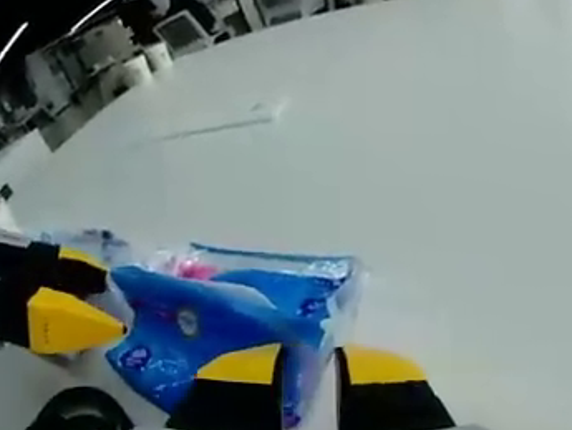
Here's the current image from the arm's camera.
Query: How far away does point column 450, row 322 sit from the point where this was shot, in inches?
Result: 5.7 in.
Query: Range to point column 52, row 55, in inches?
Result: 161.6 in.
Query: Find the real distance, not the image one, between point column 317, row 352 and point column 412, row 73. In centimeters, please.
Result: 32.9 cm.
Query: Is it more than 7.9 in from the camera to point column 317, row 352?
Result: No.
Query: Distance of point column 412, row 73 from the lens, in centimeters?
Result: 35.1 cm.
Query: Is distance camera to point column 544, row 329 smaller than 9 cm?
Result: No.
